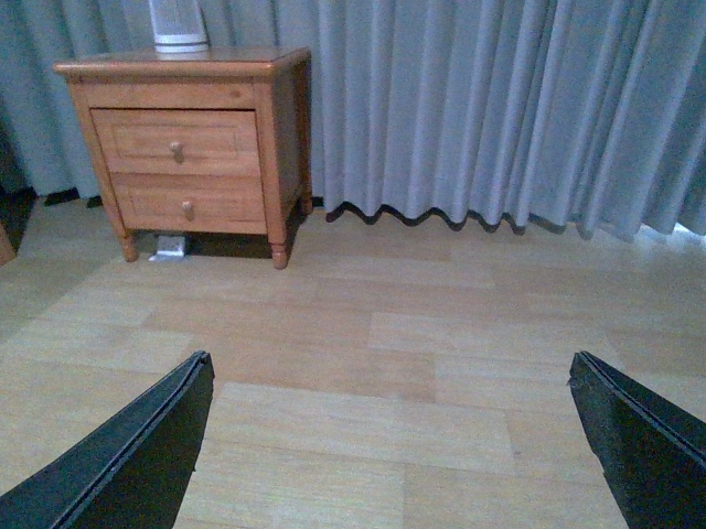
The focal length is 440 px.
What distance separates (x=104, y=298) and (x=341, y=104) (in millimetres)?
766

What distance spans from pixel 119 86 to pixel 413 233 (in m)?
0.821

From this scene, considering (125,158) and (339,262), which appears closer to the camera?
(125,158)

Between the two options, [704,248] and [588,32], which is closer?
[588,32]

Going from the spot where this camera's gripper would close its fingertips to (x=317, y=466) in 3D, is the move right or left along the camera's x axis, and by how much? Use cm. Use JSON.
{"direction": "left", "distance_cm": 6.2}

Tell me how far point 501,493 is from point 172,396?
665mm

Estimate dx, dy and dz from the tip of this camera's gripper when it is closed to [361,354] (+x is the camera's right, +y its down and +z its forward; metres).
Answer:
(0.009, 0.147, 0.781)

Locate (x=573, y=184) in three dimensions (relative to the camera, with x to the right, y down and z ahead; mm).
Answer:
(600, -233, 1193)

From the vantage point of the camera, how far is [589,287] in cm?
107.8

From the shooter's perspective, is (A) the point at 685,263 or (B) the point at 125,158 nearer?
(B) the point at 125,158

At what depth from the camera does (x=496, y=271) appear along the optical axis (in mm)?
1137

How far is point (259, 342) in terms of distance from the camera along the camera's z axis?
910mm

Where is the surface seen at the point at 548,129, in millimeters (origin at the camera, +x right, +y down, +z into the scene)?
(511, -367, 1141)

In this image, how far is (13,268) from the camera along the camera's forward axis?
114.9 cm

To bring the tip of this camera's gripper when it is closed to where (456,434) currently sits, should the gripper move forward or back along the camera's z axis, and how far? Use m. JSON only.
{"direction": "forward", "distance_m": 0.612}

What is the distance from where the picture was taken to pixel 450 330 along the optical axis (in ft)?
3.098

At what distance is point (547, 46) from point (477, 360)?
2.453ft

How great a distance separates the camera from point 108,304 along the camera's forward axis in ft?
3.343

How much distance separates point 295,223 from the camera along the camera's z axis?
1361 millimetres

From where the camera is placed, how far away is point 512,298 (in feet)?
3.416

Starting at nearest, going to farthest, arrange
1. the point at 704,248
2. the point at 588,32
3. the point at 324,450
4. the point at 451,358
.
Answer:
1. the point at 324,450
2. the point at 451,358
3. the point at 588,32
4. the point at 704,248

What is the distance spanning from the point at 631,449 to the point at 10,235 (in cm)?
163.0

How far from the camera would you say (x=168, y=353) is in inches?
34.79

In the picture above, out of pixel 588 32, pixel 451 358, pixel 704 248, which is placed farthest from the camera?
pixel 704 248

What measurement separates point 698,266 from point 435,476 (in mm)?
981

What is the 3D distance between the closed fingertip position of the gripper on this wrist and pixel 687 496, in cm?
5.7

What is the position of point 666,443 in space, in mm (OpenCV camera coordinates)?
(53, 30, 74)
